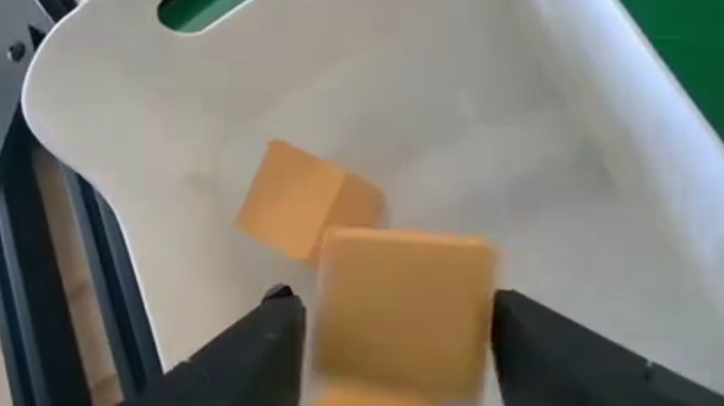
Q: in this photo, which way does the smooth white plastic bin at (625, 193) have to slide to end up at the yellow-orange block at (403, 309): right or left?
A: left
Q: From what you can see on screen, is the yellow-orange block at (403, 309) up or down from the smooth white plastic bin at (625, 193)?
A: down
Q: If the smooth white plastic bin at (625, 193) is the reference, is the yellow-orange block at (403, 309) farther from the camera or closer?
A: closer
